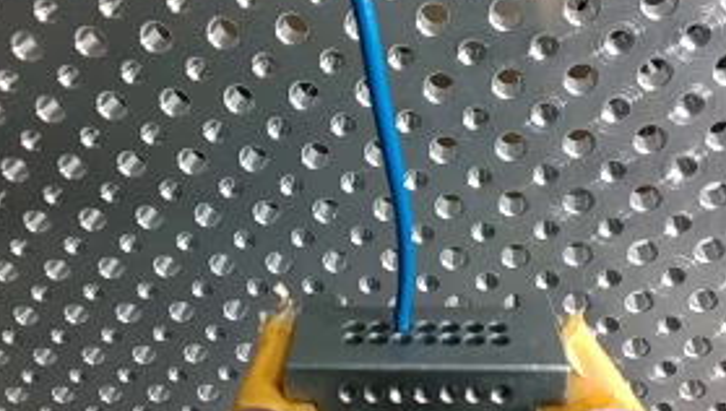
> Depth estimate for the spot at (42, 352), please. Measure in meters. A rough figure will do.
Roughly 0.31 m
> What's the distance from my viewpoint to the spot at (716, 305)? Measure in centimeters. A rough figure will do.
Roughly 25 cm
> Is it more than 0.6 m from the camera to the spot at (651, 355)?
No
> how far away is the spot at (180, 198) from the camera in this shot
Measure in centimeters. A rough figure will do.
Roughly 26 cm
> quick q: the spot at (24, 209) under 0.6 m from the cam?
Yes
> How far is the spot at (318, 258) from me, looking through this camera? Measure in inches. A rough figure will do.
Roughly 10 in
